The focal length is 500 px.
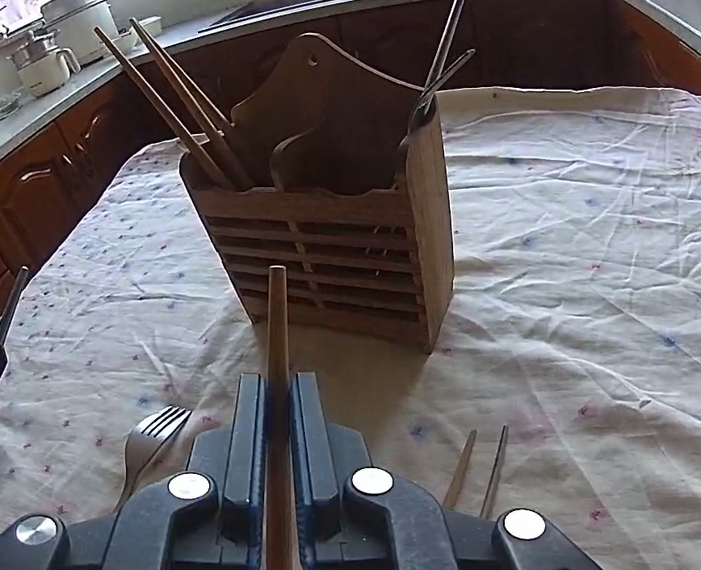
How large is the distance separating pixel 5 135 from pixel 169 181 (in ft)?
2.663

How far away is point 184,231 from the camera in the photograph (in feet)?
1.622

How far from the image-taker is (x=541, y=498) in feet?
0.731

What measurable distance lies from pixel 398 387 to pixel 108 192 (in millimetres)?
528

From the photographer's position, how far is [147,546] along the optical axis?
6.3 centimetres

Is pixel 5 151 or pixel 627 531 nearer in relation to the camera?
pixel 627 531

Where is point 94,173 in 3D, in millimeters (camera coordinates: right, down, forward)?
(-732, -319, 1271)

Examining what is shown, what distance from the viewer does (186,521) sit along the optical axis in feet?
0.237

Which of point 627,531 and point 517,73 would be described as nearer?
point 627,531

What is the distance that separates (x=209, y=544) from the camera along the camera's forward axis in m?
0.069

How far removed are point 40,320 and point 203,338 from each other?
0.672ft

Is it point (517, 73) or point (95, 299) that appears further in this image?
point (517, 73)

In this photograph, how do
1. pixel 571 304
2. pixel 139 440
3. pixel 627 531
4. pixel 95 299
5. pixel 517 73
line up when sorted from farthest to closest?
1. pixel 517 73
2. pixel 95 299
3. pixel 571 304
4. pixel 139 440
5. pixel 627 531

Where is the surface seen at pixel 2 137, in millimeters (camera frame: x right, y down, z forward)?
(-889, -380, 1013)

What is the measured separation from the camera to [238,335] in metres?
0.357

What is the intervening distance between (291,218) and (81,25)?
1.742 m

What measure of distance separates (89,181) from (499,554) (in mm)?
1446

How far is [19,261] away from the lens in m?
1.034

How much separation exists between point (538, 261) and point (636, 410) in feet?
0.466

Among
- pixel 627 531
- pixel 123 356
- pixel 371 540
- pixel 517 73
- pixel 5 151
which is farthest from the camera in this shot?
pixel 517 73

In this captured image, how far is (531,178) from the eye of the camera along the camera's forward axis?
432 mm

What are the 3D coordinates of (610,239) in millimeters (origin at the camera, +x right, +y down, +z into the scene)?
(204, -32, 349)

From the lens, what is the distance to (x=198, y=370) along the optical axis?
0.338 m
